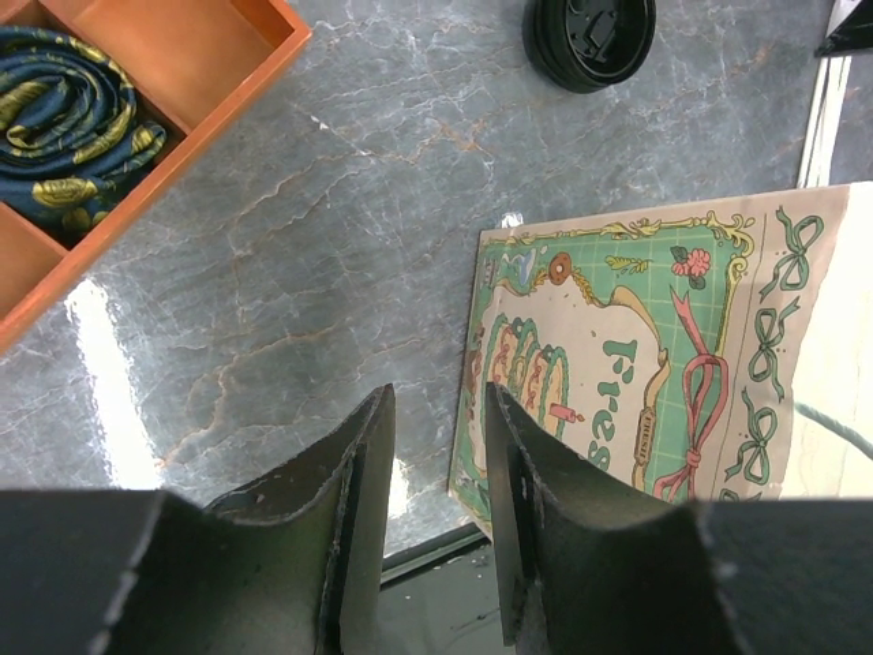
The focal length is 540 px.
To line up with the orange divided tray at [217, 49], the gripper must shift left.
To be in line with the rolled blue-and-gold cloth at [70, 128], the fingertips should slide 172mm left.
Measured along the approach axis, the fingertips are short of the rolled blue-and-gold cloth at [70, 128] by 147mm.
Only counting the approach direction, the orange divided tray at [217, 49] is forward of the fingertip plane by 248mm.
